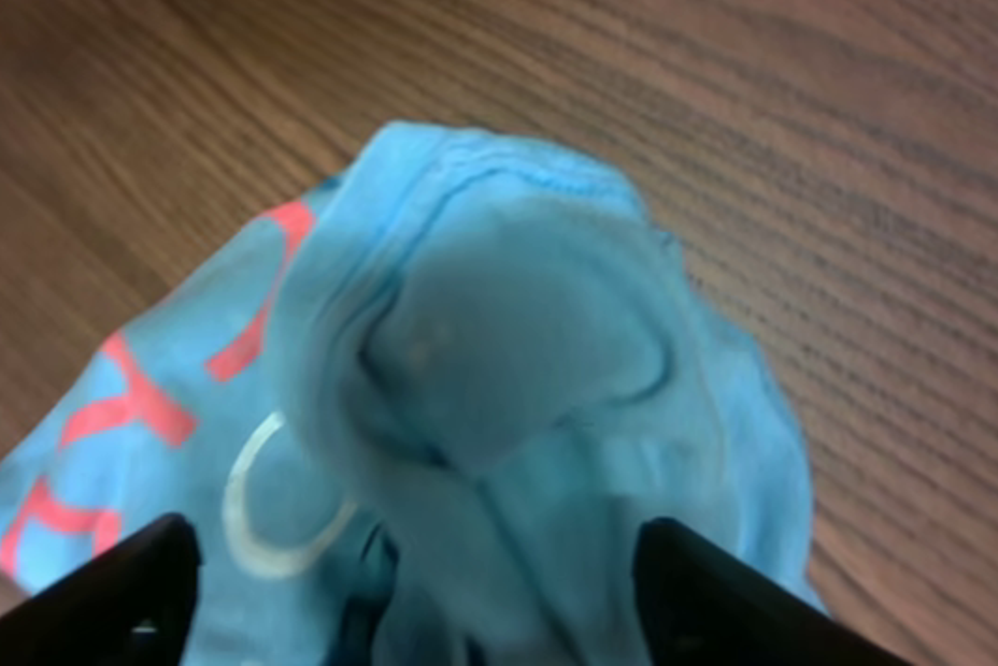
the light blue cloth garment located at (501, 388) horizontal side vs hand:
right
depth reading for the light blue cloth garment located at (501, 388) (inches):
4
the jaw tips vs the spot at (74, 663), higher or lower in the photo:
higher
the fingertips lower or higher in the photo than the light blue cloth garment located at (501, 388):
lower
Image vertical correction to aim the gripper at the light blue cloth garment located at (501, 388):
up
